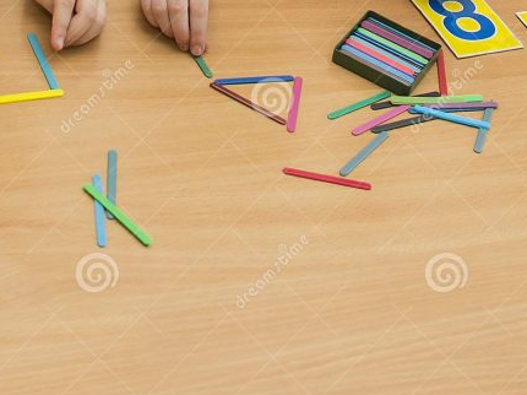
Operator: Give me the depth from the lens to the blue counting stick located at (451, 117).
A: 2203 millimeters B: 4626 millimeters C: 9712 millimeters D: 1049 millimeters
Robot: D
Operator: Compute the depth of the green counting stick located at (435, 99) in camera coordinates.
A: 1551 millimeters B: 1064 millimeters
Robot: B
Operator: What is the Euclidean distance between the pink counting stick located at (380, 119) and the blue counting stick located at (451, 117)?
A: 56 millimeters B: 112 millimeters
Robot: A
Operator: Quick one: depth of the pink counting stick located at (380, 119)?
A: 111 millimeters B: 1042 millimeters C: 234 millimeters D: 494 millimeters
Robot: B
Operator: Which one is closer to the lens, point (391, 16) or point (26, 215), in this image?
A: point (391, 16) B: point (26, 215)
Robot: B
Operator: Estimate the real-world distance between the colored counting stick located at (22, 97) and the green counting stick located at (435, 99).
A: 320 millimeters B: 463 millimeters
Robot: A
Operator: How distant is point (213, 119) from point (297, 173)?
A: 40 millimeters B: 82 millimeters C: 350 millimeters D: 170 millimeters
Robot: B
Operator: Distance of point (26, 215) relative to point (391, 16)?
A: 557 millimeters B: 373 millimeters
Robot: B
